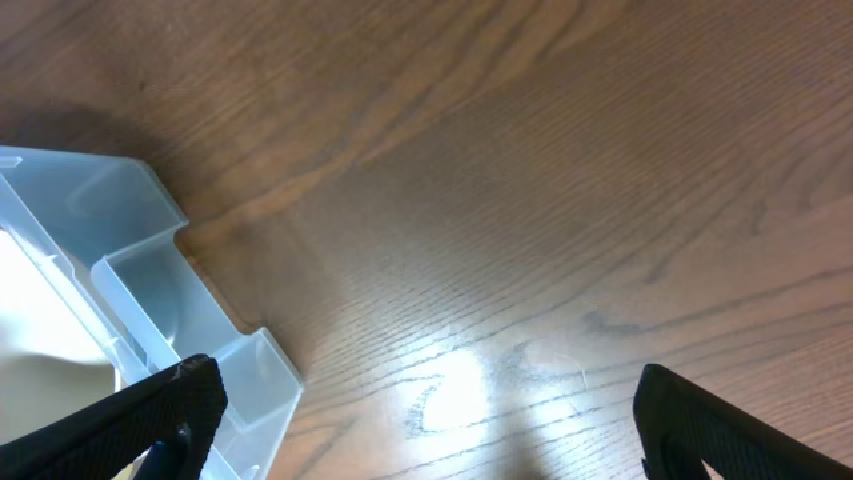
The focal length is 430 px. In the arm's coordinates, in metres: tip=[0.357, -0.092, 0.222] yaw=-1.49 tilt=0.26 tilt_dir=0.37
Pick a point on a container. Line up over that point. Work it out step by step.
Container: pixel (93, 219)
Where the gripper would land: (447, 228)
Gap right in the image ≈ -0.227 m
Gap up in the image ≈ 0.011 m
Image right, in the arm's axes = (cos(yaw), sin(yaw)) = (cos(-1.49), sin(-1.49)) = (0.081, -0.997)
Image up, in the arm's axes = (-sin(yaw), cos(yaw)) = (0.997, 0.081)
Move = gap right · image right + gap up · image up = -0.227 · (0.081, -0.997) + 0.011 · (0.997, 0.081) = (-0.007, 0.227) m
New position = tip + move = (0.357, -0.092) + (-0.007, 0.227) = (0.350, 0.135) m
Length of the move = √((-0.007)² + 0.227²) = 0.227 m
Lined up to begin with (within 0.02 m)? 0.227 ≥ 0.02, so no
